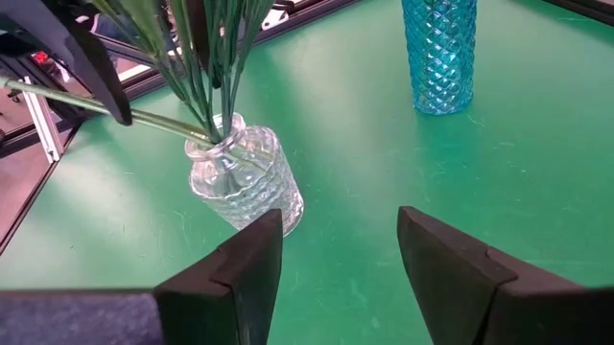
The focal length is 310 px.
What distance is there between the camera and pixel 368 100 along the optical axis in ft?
1.115

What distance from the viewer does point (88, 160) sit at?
470 millimetres

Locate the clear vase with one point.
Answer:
(244,177)

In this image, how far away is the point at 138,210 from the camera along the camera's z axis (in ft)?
1.142

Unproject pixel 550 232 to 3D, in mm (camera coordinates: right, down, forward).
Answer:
(152, 38, 193)

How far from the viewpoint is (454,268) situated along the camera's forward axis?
0.071 m

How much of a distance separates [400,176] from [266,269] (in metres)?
0.200

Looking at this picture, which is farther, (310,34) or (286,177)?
(310,34)

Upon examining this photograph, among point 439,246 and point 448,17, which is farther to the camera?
point 448,17

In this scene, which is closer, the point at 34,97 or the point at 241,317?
the point at 241,317

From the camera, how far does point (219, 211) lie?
212mm

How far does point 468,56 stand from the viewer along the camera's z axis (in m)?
0.248

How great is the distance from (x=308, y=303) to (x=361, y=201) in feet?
0.293

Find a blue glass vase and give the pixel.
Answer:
(440, 53)

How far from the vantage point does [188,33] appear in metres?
0.144

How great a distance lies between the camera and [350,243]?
23.4cm

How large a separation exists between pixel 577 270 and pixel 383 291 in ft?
0.358

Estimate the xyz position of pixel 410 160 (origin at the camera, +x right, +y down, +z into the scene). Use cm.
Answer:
(8.9, -0.9, 26.6)

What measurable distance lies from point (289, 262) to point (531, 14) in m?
0.373
